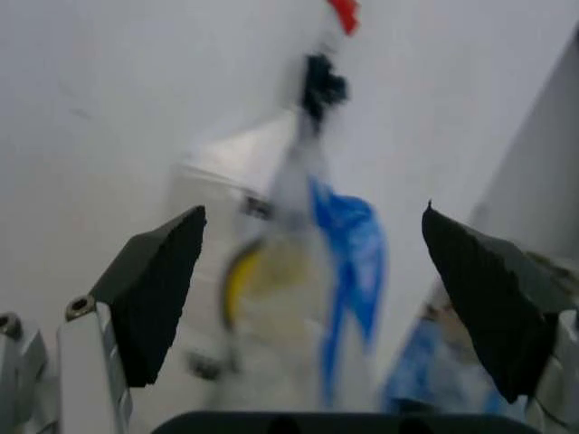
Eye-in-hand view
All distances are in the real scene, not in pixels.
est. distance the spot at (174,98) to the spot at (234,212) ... 12.2 cm
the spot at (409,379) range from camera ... 92.8 cm
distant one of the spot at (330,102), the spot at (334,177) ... the spot at (334,177)
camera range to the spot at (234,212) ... 35.7 cm
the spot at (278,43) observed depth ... 37.0 cm
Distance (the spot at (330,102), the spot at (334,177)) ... 11.2 cm
